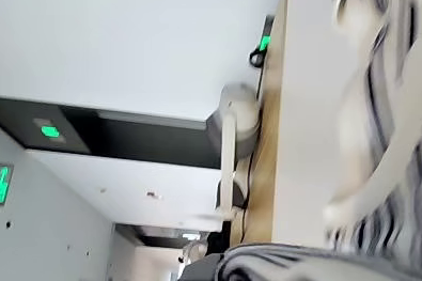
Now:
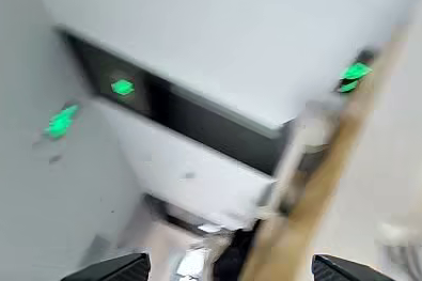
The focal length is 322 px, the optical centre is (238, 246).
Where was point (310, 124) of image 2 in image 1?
[234, 109]
